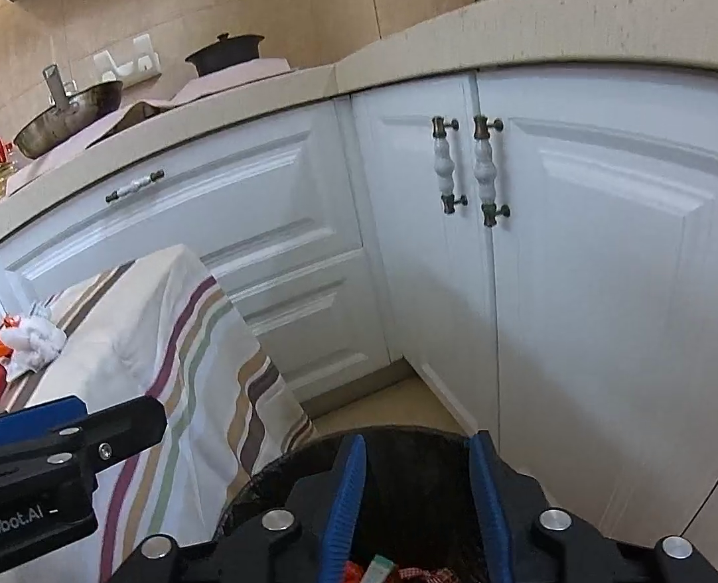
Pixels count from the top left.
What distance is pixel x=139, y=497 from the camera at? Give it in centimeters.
Roughly 22.5 centimeters from the viewpoint.
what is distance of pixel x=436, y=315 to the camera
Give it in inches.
Approximately 27.2 inches.
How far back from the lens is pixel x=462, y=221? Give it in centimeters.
50.0 centimeters.
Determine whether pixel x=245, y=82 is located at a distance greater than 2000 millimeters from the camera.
No.
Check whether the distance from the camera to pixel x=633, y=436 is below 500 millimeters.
Yes.
